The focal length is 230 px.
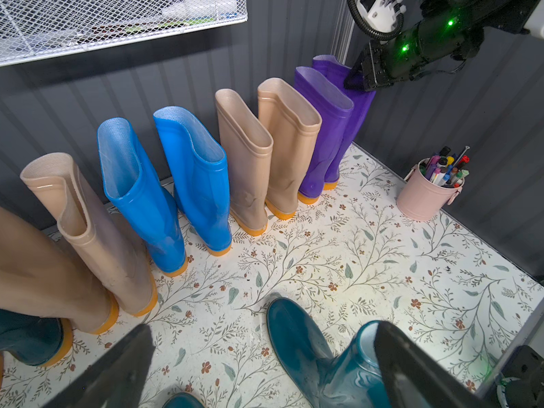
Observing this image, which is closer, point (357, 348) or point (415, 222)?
point (357, 348)

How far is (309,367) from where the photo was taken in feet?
1.092

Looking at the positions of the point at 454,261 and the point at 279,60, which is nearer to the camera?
the point at 454,261

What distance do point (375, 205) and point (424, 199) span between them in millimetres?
107

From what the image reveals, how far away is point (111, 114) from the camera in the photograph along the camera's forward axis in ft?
1.590

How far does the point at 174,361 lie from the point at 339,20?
888mm

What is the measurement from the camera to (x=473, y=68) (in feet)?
1.643

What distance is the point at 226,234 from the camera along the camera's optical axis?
1.533ft

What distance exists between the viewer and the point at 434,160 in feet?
1.708

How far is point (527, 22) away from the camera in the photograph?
242mm

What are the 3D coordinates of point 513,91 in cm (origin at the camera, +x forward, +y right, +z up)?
(46.8, 47.1, 20.6)

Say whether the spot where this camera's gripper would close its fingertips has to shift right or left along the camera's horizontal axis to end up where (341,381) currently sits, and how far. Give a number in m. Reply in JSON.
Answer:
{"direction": "right", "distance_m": 0.068}

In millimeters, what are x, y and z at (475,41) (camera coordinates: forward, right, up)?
(306, 261, 196)

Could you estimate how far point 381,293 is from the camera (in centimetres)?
48.0

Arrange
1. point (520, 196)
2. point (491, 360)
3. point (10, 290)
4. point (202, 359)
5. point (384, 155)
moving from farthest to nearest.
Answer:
point (384, 155)
point (520, 196)
point (491, 360)
point (202, 359)
point (10, 290)

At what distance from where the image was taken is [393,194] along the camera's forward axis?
2.121ft

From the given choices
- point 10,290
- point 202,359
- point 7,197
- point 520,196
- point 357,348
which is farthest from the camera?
point 520,196

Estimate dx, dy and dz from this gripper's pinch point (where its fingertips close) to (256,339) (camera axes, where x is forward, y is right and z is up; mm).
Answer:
(323, -25, -182)

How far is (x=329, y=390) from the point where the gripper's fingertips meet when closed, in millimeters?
220

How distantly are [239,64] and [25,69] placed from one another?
41.9 cm

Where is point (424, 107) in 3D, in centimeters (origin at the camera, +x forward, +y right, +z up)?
(60.9, 39.2, 23.3)

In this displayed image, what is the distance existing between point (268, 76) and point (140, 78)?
34.2 centimetres

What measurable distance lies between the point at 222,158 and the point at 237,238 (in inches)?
10.69

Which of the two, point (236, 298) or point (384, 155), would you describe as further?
point (384, 155)

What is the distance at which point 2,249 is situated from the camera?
0.821ft

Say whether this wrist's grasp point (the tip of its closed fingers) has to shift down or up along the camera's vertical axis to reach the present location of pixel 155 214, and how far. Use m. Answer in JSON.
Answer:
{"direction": "up", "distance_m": 0.035}

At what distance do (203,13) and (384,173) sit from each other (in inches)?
23.22
